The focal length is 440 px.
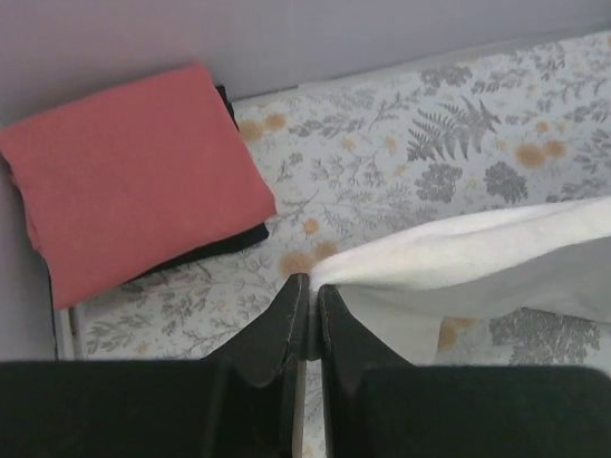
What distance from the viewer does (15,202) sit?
1.657ft

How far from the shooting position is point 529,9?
0.641 metres

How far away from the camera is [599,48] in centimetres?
67.8

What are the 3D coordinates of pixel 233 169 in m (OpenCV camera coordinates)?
(-0.081, -0.067, 0.498)

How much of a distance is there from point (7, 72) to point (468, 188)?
55.9 centimetres

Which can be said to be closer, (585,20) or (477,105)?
(477,105)

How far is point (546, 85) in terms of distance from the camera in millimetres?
644

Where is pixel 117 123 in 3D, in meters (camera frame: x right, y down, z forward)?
(-0.214, -0.120, 0.501)

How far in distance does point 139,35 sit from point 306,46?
207 mm

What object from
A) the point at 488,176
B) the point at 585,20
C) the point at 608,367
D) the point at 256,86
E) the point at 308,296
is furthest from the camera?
the point at 585,20

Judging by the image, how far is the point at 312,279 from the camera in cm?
14.6

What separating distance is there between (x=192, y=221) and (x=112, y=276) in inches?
3.79

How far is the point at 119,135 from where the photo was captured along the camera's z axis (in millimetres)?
496

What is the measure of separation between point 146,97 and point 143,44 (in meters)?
0.059

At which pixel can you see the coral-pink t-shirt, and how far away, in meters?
(134, 174), 0.481 meters

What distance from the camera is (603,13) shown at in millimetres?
696

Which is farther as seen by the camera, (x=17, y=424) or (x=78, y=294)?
(x=78, y=294)

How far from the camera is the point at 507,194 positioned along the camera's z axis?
567 millimetres
